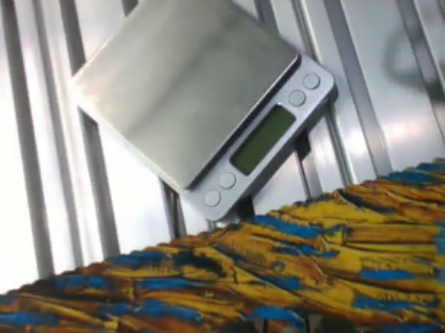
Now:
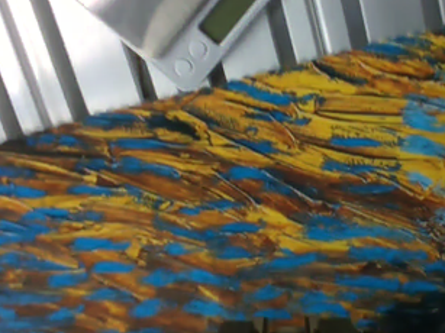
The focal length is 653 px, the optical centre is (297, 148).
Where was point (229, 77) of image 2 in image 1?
[258, 212]
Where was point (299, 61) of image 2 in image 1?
[325, 191]
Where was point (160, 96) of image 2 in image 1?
[189, 233]
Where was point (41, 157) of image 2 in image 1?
[67, 300]
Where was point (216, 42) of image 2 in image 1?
[245, 174]
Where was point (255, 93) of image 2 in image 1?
[283, 226]
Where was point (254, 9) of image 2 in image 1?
[282, 142]
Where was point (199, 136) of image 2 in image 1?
[225, 273]
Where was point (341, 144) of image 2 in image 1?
[372, 277]
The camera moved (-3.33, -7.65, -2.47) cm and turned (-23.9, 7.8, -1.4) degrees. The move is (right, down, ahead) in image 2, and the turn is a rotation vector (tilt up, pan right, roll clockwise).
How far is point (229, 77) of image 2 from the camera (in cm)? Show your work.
Same point in image 1: (258, 212)
Lens distortion: small
With the camera's turn undone = (258, 212) rotated by (23.9, -7.8, 1.4) degrees = (164, -72)
Shift in y = -72 - 77 = -149 px
Pixels from centre = -72 - 148 = -220 px
Depth = (focal length · move down - pixels from centre · move ahead) / shift = (653 · (-7.65) - (-220) · (-2.47)) / (-149) = (-4995.45 - 543.4) / (-149) = -5538.85 / (-149) = 37.2 cm
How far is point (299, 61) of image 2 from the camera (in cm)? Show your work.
Same point in image 1: (325, 191)
Lens distortion: small
With the camera's turn undone = (325, 191) rotated by (23.9, -7.8, 1.4) degrees = (236, -93)
Shift in y = -93 - 61 = -154 px
Pixels from centre = -93 - 148 = -241 px
Depth = (focal length · move down - pixels from centre · move ahead) / shift = (653 · (-7.65) - (-241) · (-2.47)) / (-154) = (-4995.45 - 595.27) / (-154) = -5590.72 / (-154) = 36.3 cm
